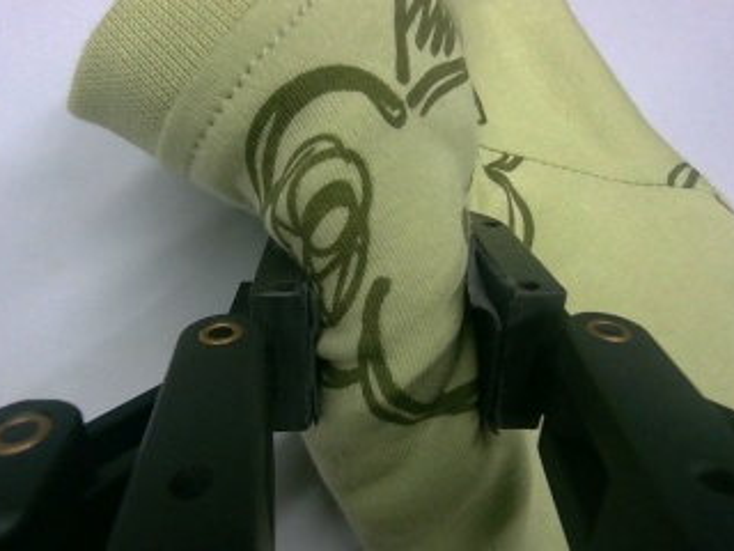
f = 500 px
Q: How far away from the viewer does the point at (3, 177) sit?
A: 103 mm
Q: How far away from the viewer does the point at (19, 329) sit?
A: 95 mm
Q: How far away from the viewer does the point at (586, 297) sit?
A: 97 mm
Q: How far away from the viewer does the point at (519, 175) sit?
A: 99 mm
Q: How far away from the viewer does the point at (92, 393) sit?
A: 95 mm
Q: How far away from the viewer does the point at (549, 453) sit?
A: 78 mm
